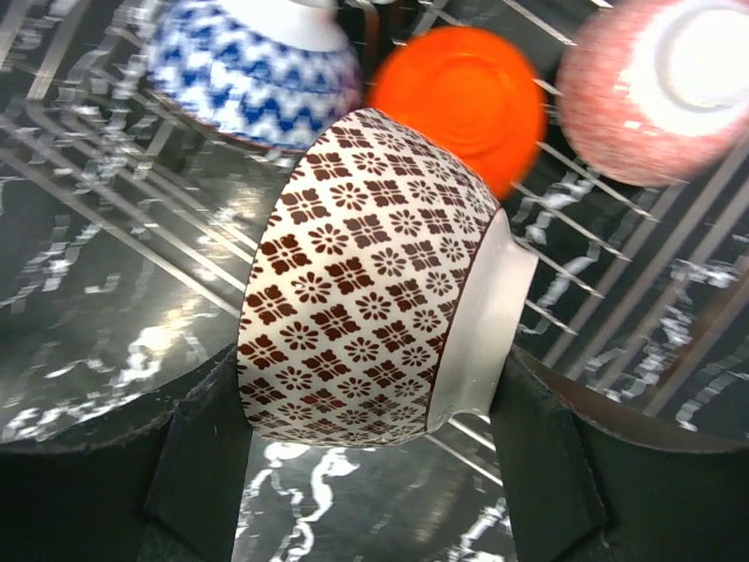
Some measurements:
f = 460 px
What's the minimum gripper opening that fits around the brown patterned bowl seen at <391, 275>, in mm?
~68 mm
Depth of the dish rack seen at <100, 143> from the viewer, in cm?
~33.5 cm
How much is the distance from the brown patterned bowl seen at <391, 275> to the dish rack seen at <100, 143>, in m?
~0.327 m
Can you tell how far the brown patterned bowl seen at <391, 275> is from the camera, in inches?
~4.1 in
